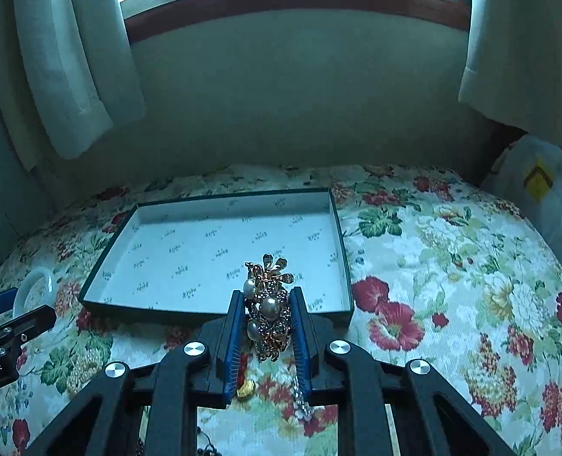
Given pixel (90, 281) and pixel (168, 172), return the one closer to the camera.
pixel (90, 281)

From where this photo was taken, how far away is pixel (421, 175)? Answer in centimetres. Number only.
50.9

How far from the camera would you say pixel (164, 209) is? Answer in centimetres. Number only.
42.1

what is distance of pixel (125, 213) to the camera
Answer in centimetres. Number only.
49.7

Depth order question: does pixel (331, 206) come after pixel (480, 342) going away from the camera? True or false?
True

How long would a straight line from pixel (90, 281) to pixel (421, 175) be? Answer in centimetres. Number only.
63.8

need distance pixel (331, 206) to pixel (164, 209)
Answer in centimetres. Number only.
27.6

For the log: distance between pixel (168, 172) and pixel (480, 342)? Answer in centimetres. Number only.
70.6

